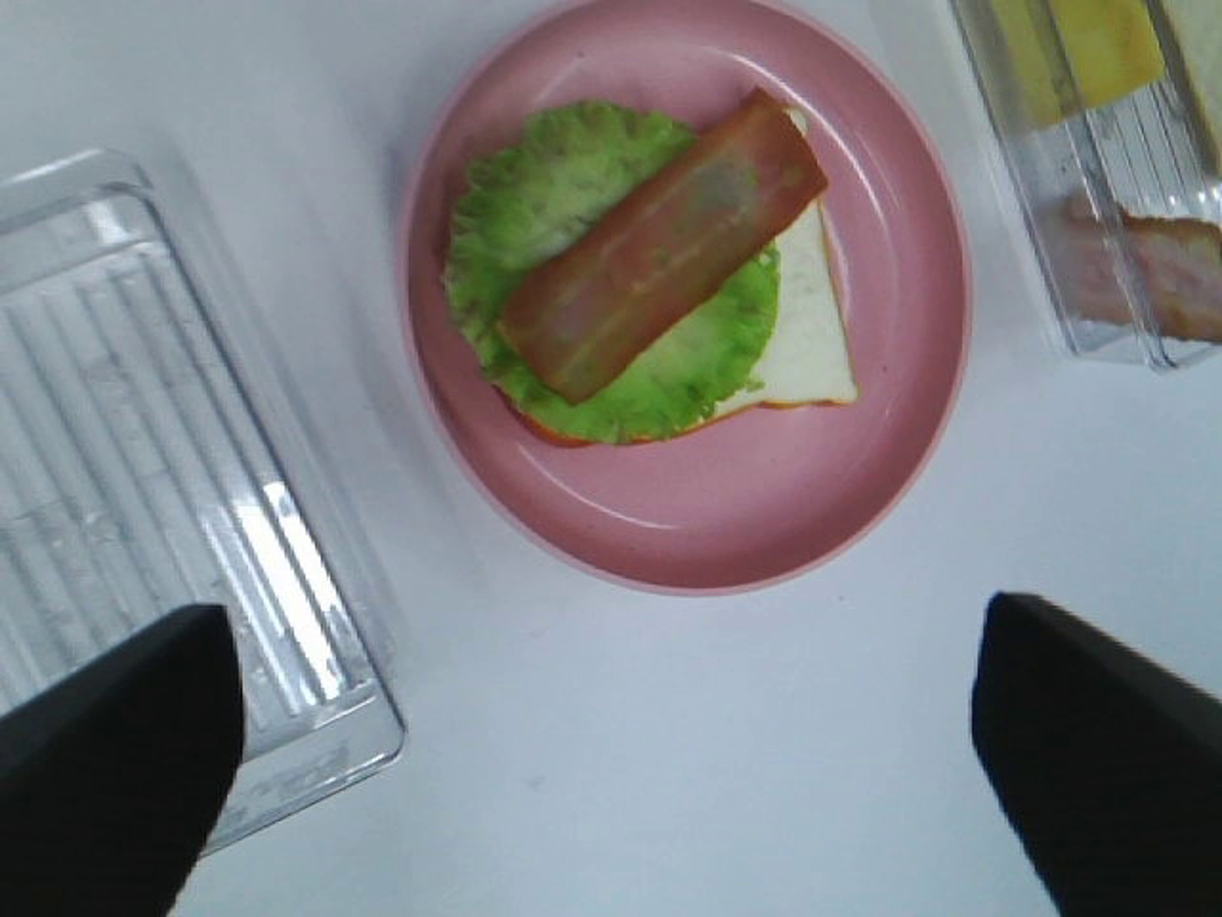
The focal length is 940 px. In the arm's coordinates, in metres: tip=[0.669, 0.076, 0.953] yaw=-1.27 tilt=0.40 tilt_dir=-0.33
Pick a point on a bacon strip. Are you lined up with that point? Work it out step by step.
Bacon strip: at (663, 249)
Going straight down, the gripper lands at: (442, 476)
Gap right in the picture ≈ 0.070 m
Gap up in the picture ≈ 0.080 m
Picture right, in the arm's axes = (cos(yaw), sin(yaw)) = (cos(-1.27), sin(-1.27)) = (0.296, -0.955)
Picture up, in the arm's axes = (-sin(yaw), cos(yaw)) = (0.955, 0.296)
Move = gap right × picture right + gap up × picture up = 0.070 × (0.296, -0.955) + 0.080 × (0.955, 0.296) = (0.097, -0.043) m
Goal = tip + move = (0.669, 0.076) + (0.097, -0.043) = (0.766, 0.033) m
Length of the move = √(0.097² + (-0.043)²) = 0.106 m
Lined up (within 0.02 m)? 0.106 ≥ 0.02, so no
